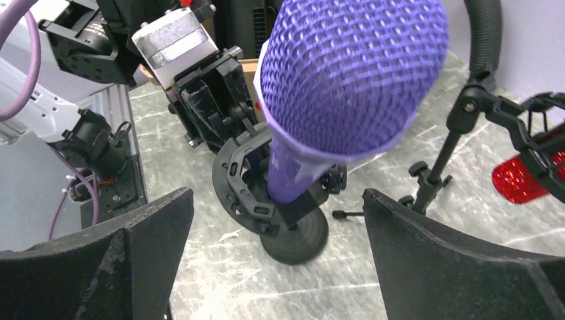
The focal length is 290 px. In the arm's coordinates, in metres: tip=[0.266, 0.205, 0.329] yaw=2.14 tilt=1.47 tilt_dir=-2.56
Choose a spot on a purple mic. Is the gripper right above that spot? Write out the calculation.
Purple mic: at (354, 53)
Going straight down, the gripper lands at: (321, 298)
Error right in the image ≈ 0.037 m
Error up in the image ≈ -0.009 m, ignoring height (the point only appears above the landing spot because of the viewpoint)
Image right, in the arm's axes = (cos(yaw), sin(yaw)) = (cos(2.14), sin(2.14)) = (-0.539, 0.842)
Image up, in the arm's axes = (-sin(yaw), cos(yaw)) = (-0.842, -0.539)
Move = error right * image right + error up * image up = 0.037 * (-0.539, 0.842) + (-0.009) * (-0.842, -0.539) = (-0.012, 0.036) m
Goal = tip + move = (0.266, 0.205) + (-0.012, 0.036) = (0.254, 0.241) m
Distance to move = sqrt((-0.012)^2 + 0.036^2) = 0.038 m
Lined up (within 0.02 m)? 0.038 >= 0.02, so no
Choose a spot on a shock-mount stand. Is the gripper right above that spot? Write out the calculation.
Shock-mount stand: at (236, 180)
Going straight down, the gripper lands at: (321, 298)
Error right in the image ≈ -0.041 m
Error up in the image ≈ 0.040 m
Image right, in the arm's axes = (cos(yaw), sin(yaw)) = (cos(2.14), sin(2.14)) = (-0.539, 0.842)
Image up, in the arm's axes = (-sin(yaw), cos(yaw)) = (-0.842, -0.539)
Move = error right * image right + error up * image up = -0.041 * (-0.539, 0.842) + 0.040 * (-0.842, -0.539) = (-0.012, -0.056) m
Goal = tip + move = (0.266, 0.205) + (-0.012, -0.056) = (0.254, 0.149) m
Distance to move = sqrt((-0.012)^2 + (-0.056)^2) = 0.057 m
Lined up (within 0.02 m)? 0.057 >= 0.02, so no
